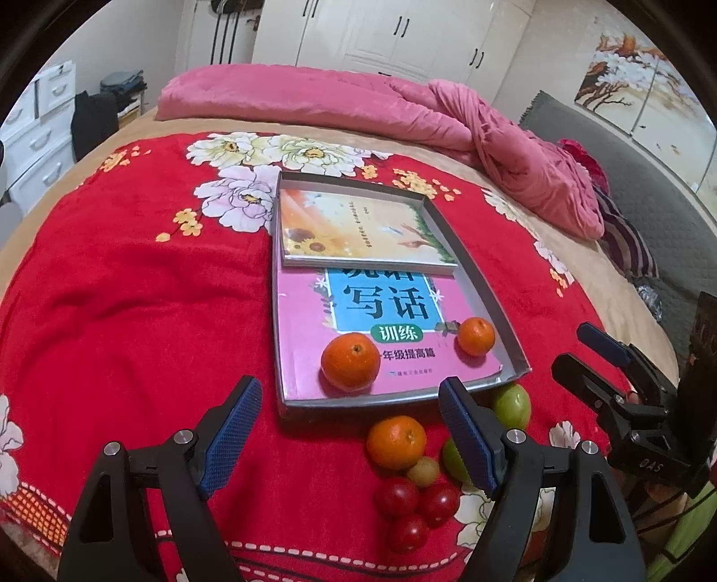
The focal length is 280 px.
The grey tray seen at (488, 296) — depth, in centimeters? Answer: 28.0
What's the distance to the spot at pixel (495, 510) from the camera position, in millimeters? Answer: 47
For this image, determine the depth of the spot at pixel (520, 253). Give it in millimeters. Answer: 403
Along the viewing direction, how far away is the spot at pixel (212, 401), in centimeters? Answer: 16.3
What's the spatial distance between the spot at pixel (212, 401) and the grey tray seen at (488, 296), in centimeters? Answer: 28.2
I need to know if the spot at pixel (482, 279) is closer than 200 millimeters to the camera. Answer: no
